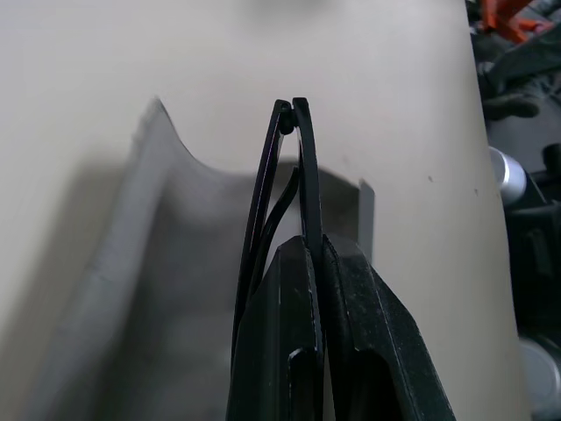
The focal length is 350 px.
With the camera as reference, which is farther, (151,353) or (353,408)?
(151,353)

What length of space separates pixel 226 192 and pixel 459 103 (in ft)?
0.70

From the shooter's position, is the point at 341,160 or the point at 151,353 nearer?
the point at 151,353

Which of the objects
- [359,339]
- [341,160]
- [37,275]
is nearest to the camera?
[359,339]

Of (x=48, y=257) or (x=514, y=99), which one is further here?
(x=514, y=99)

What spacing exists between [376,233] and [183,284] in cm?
10.7

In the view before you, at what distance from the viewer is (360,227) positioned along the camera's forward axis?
0.19m

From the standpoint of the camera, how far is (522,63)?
1082mm

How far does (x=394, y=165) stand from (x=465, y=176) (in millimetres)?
64

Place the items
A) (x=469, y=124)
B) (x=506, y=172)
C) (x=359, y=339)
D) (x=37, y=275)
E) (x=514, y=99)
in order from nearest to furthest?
(x=359, y=339) < (x=37, y=275) < (x=469, y=124) < (x=506, y=172) < (x=514, y=99)

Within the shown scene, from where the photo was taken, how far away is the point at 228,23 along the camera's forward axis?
0.675 feet

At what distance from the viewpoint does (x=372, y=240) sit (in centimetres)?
18.9

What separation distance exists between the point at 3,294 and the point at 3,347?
18mm

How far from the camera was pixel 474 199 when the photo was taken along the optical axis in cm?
23.7

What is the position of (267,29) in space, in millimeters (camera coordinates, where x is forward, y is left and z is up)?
(217, 7, 119)

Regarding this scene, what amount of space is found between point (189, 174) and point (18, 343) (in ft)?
0.30

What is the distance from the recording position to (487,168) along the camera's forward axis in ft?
0.83

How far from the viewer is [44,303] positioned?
0.406 ft

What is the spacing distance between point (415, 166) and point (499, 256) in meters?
0.08

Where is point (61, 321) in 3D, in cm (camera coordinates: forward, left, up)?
(12.3, 7.9, -3.9)

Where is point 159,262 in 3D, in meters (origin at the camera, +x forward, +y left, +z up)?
(0.143, 0.050, -0.020)

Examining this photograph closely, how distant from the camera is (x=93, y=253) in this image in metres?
0.13

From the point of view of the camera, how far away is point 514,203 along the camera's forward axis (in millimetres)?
411
